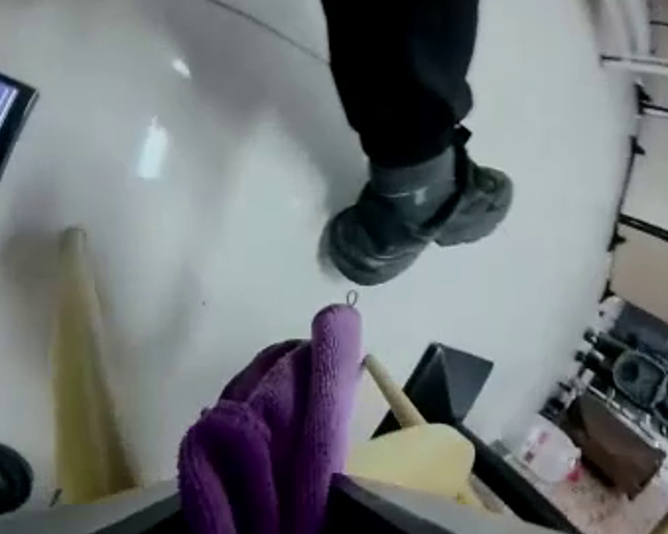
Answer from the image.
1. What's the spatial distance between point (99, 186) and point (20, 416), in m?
0.313 m
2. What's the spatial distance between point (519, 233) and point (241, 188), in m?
0.724 m
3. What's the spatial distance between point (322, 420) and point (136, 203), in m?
0.293 m
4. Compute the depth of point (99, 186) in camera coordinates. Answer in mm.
246 mm
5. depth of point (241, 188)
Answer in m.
0.332 m
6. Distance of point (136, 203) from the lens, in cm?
27.2 cm
